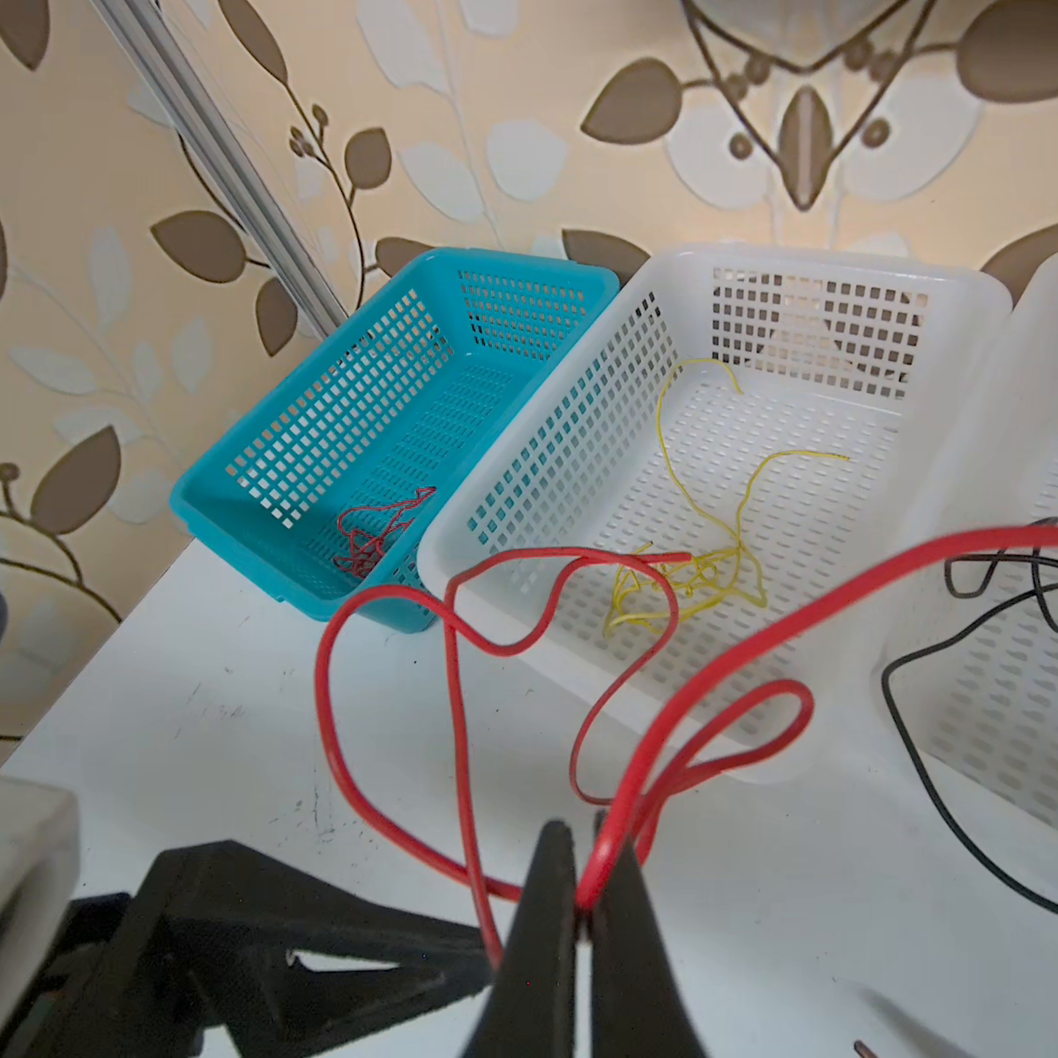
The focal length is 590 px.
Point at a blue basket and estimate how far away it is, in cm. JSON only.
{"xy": [398, 402], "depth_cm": 62.4}
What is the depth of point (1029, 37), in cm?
32.2
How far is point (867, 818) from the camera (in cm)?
31.9
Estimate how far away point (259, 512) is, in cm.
54.1
